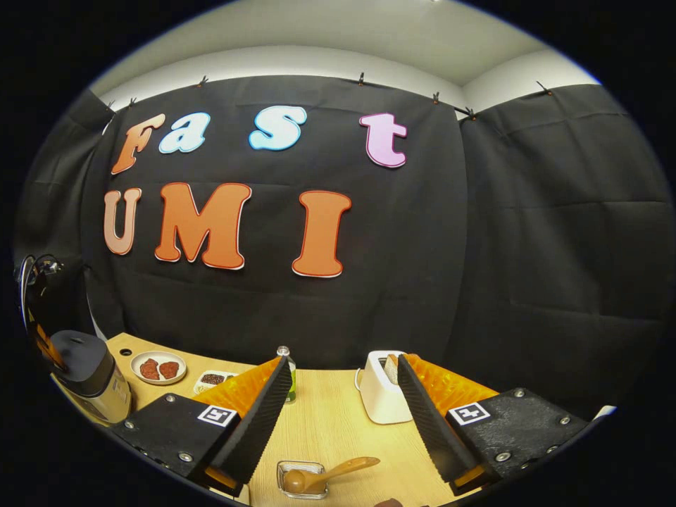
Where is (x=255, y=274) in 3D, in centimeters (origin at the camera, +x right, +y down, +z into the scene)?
(-27.2, 7.6, 70.6)

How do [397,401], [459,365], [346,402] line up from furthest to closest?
[459,365] → [346,402] → [397,401]

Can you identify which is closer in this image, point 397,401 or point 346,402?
point 397,401

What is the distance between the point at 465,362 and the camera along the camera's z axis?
27.05 inches

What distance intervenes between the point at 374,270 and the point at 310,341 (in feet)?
1.189

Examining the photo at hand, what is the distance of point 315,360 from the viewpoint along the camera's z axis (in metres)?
0.743

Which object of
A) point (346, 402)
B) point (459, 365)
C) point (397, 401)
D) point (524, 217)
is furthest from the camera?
point (459, 365)

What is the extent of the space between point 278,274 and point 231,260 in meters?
0.168

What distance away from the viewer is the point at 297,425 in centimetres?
38.6

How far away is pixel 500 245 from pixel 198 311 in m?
1.144

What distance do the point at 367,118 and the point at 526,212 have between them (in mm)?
755

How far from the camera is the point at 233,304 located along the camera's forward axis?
69.6cm

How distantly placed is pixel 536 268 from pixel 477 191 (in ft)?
1.595

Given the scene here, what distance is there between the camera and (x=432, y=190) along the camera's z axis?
834 millimetres

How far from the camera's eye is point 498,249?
2.294 ft

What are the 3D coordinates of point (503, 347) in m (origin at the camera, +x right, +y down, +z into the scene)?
(0.573, 0.368, 0.565)

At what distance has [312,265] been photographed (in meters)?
0.738

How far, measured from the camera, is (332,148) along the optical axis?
2.462 ft

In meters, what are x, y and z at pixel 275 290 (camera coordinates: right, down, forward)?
(-0.206, 0.138, 0.719)

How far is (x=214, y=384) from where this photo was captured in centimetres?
47.9

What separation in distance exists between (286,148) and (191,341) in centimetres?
88.8

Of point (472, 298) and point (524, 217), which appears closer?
point (524, 217)

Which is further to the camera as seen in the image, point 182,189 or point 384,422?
point 182,189
